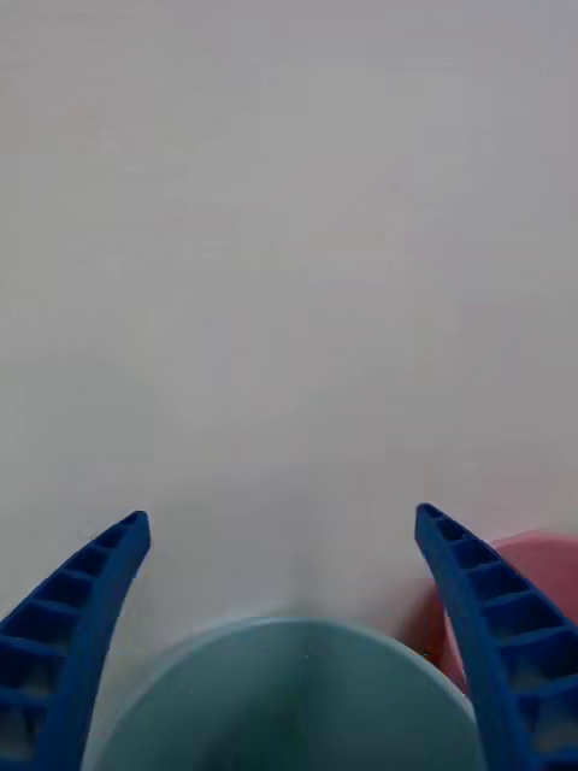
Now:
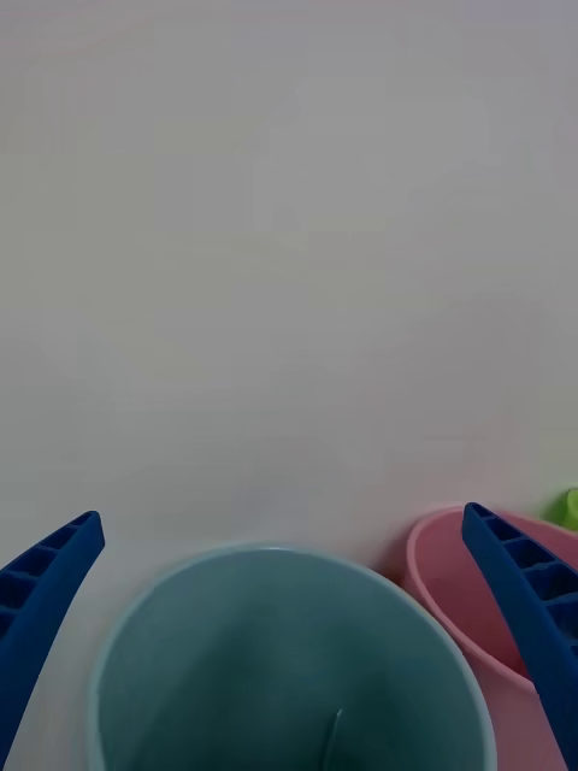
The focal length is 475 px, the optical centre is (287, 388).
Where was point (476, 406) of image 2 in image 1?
[520, 426]
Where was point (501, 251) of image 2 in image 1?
[536, 237]
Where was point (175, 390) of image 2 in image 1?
[132, 472]
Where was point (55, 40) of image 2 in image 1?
out of view
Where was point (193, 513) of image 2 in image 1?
[182, 597]
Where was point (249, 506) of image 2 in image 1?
[249, 579]
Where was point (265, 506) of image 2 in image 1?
[268, 576]
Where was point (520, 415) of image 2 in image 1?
out of view
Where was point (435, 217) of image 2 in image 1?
[440, 210]
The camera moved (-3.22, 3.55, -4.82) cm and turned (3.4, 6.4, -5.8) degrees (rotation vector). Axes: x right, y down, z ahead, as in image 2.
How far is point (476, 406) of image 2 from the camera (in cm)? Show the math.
Match in image 1: (520, 426)
Lens distortion: small
Without the rotation = (520, 426) rotated by (-3.4, -6.4, 5.8) degrees = (453, 472)
Parallax in y = 472 - 406 = 66 px
Pixels from centre = 472 - 388 = 84 px
Depth = (focal length × move down - pixels from centre × move ahead) / parallax = (475 × 3.55 - 84 × (-4.82)) / 66 = (1686.25 - (-404.88)) / 66 = 2091.13 / 66 = 31.7 cm
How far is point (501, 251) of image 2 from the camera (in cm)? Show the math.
Match in image 1: (536, 237)
Lens distortion: small
Without the rotation = (536, 237) rotated by (-3.4, -6.4, 5.8) degrees = (480, 296)
Parallax in y = 296 - 251 = 45 px
Pixels from centre = 296 - 388 = -92 px
Depth = (focal length × move down - pixels from centre × move ahead) / parallax = (475 × 3.55 - (-92) × (-4.82)) / 45 = (1686.25 - 443.44) / 45 = 1242.81 / 45 = 27.6 cm
